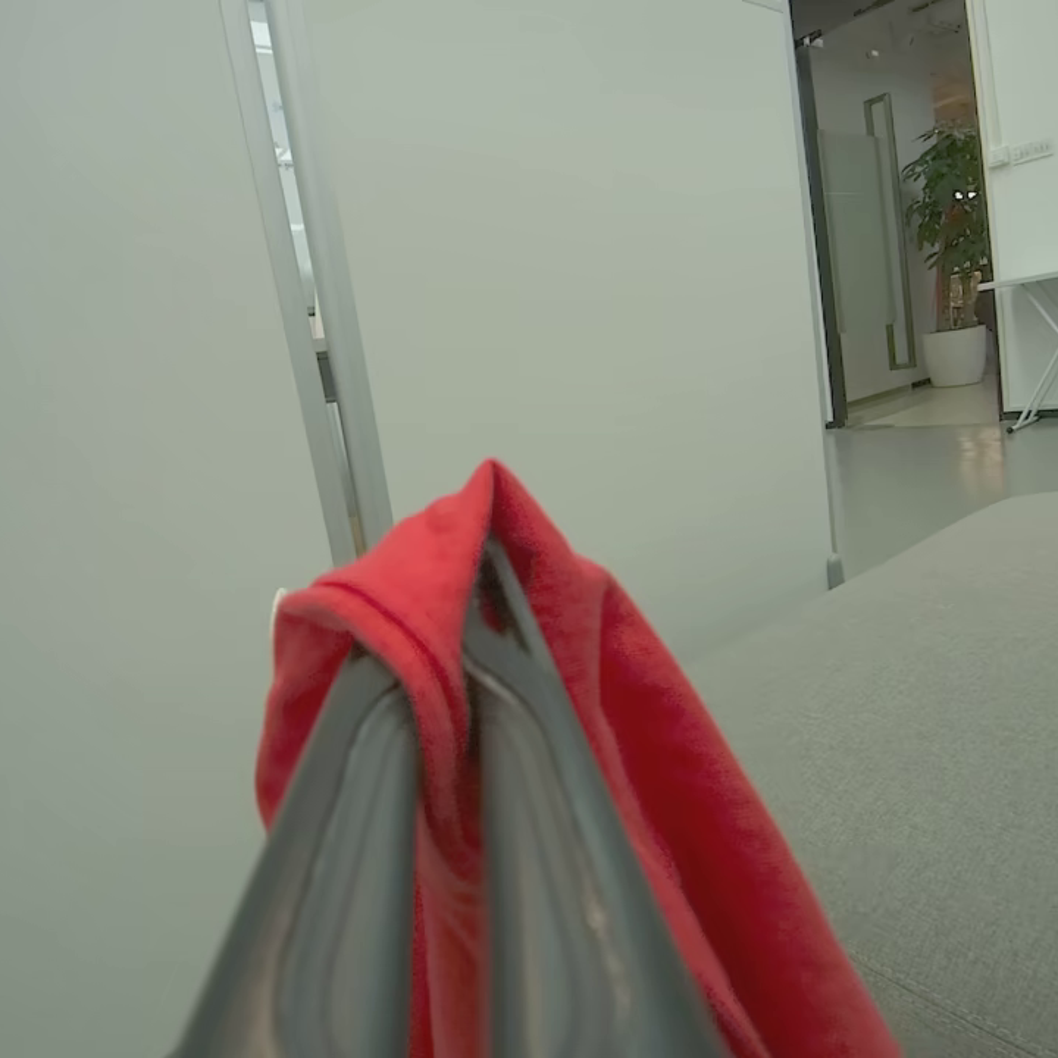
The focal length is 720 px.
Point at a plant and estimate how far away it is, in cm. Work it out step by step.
Location: (949, 207)
Edge pixels: (937, 126), (956, 327)
Span in the image = √((956 − 937)² + (327 − 126)²) = 202 px
Actual span ≈ 117.6 cm
Distance from the camera = focal length × actual span / span in the image = 720 × 117.6 / 202 = 419.2 cm
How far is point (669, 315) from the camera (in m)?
1.083
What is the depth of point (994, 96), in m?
3.172
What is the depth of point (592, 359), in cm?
99.6
